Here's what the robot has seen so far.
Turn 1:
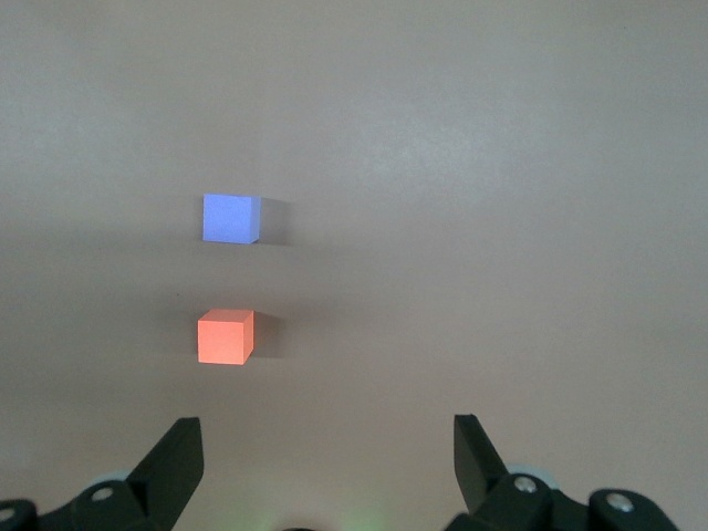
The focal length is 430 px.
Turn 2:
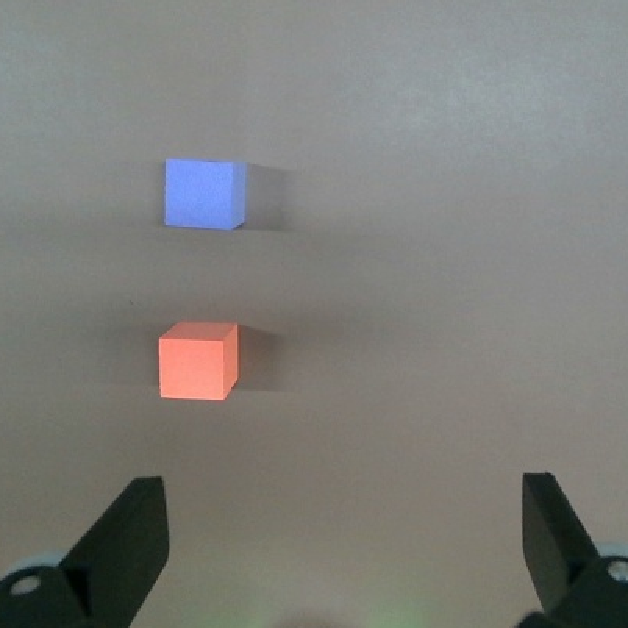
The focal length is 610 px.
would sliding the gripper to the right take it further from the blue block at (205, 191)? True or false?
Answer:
true
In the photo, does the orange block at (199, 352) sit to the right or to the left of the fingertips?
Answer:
left
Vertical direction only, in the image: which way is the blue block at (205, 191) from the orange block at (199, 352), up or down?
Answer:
up
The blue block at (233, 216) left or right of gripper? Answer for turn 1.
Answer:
left
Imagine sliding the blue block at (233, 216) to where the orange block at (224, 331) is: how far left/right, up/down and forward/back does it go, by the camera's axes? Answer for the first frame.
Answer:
left: 0.8 inches, then down: 6.0 inches, then forward: 1.2 inches
